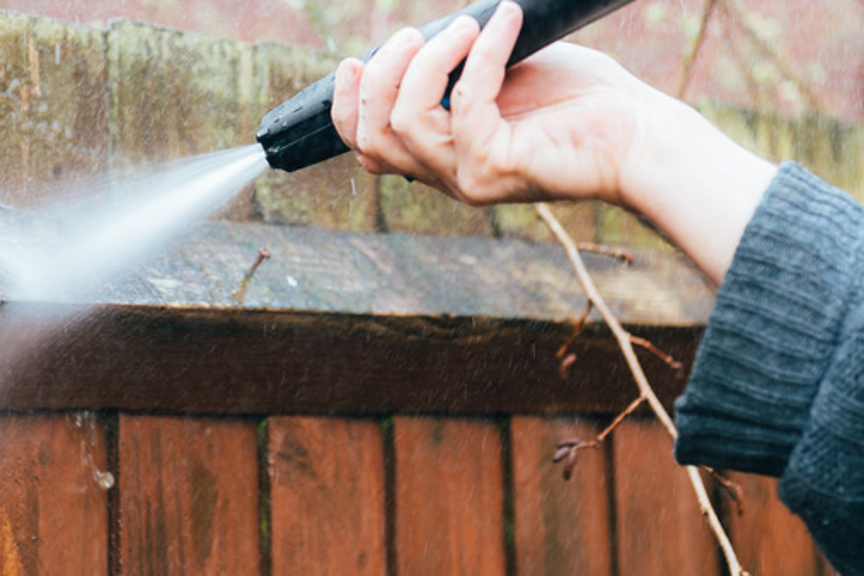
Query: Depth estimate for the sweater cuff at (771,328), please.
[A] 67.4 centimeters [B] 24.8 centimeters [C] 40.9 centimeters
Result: A
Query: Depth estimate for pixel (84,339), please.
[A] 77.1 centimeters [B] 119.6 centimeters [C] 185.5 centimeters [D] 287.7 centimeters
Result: A
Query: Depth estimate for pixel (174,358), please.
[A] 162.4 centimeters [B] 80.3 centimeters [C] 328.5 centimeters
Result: B
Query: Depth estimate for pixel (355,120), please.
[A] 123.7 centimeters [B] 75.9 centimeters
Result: B
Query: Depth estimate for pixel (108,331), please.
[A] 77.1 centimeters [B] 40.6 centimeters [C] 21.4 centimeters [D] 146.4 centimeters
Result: A
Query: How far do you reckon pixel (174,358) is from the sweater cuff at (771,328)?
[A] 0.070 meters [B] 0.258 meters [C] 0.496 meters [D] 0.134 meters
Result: B
